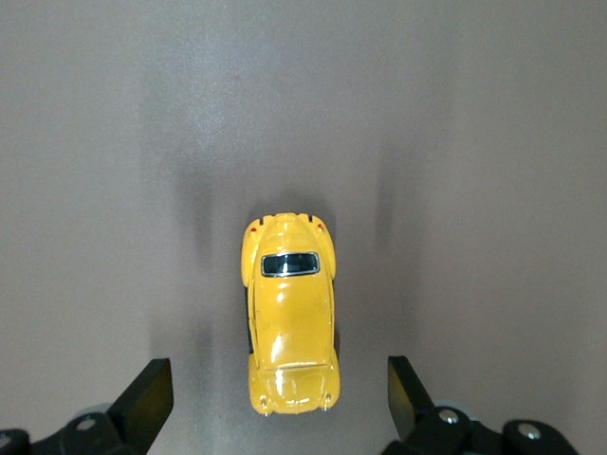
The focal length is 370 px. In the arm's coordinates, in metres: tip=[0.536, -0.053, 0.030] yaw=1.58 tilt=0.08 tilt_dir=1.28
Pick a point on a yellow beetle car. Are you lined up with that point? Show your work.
Yellow beetle car: pixel (289, 318)
Spot straight below the gripper: (281, 348)
Offset right in the image ≈ 0.004 m
Offset up in the image ≈ 0.015 m
Image right, in the arm's axes = (cos(yaw), sin(yaw)) = (cos(1.58), sin(1.58)) = (-0.009, 1.000)
Image up, in the arm's axes = (-sin(yaw), cos(yaw)) = (-1.000, -0.009)
Move = offset right × image right + offset up × image up = 0.004 × (-0.009, 1.000) + 0.015 × (-1.000, -0.009) = (-0.015, 0.004) m
Target = tip + move = (0.536, -0.053) + (-0.015, 0.004) = (0.521, -0.049) m
Distance to move = √((-0.015)² + 0.004²) = 0.016 m
Lined up (within 0.02 m)? 0.016 < 0.02, so yes
